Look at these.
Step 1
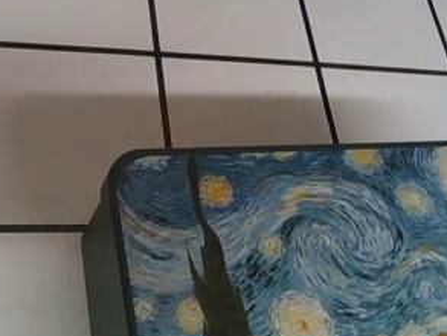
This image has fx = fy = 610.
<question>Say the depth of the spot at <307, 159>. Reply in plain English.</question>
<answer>The spot at <307, 159> appears at a camera distance of 24.5cm.</answer>
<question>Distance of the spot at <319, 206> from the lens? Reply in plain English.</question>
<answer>The range from the camera to the spot at <319, 206> is 23.7cm.</answer>
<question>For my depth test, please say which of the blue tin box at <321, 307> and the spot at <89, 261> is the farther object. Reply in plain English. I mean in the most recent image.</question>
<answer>Checking the blue tin box at <321, 307> against the spot at <89, 261>, the farther from the camera turns out to be the spot at <89, 261>.</answer>
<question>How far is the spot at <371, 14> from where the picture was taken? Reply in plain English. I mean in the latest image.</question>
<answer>From the look of it, the spot at <371, 14> is 40.6cm from the camera.</answer>
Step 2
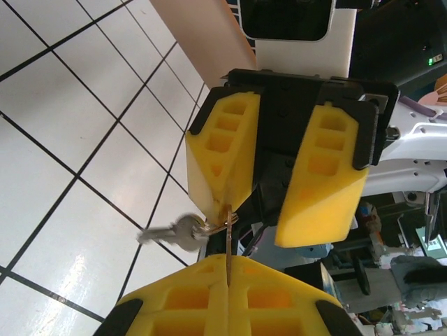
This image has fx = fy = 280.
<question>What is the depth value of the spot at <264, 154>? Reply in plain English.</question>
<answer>From the look of it, the spot at <264, 154> is 16.6cm from the camera.</answer>
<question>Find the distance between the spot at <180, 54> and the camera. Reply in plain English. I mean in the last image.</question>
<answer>From where the picture was taken, the spot at <180, 54> is about 55.1cm away.</answer>
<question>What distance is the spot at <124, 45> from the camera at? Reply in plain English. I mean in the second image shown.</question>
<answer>The spot at <124, 45> lies at roughly 40.3cm from the camera.</answer>
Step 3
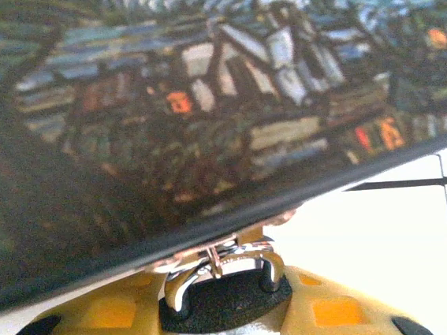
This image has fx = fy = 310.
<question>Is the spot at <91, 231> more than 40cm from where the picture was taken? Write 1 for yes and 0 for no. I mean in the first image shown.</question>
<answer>0</answer>
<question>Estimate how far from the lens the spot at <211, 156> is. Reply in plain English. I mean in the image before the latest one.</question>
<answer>The depth of the spot at <211, 156> is 11.1cm.</answer>
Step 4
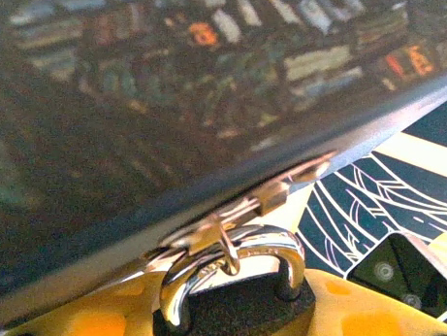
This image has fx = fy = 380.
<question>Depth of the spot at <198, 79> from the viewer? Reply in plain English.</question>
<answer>The spot at <198, 79> appears at a camera distance of 5.5cm.</answer>
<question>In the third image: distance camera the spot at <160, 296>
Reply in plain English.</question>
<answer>The spot at <160, 296> lies at roughly 7.2cm from the camera.</answer>
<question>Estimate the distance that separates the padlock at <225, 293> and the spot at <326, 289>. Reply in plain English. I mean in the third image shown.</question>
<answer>The spot at <326, 289> lies at a distance from the padlock at <225, 293> of about 2.6cm.</answer>
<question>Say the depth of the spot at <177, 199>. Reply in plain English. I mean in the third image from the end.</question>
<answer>The distance between the lens and the spot at <177, 199> is 39.3cm.</answer>
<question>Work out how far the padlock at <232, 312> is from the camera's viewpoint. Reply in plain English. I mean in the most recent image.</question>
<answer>From the look of it, the padlock at <232, 312> is 7.0cm from the camera.</answer>
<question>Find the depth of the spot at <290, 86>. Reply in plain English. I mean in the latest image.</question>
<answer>The estimated depth of the spot at <290, 86> from the camera is 5.8cm.</answer>
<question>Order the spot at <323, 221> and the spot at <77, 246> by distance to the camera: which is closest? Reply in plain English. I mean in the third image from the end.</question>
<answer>Depth-wise, of the spot at <323, 221> and the spot at <77, 246>, the nearer is the spot at <323, 221>.</answer>
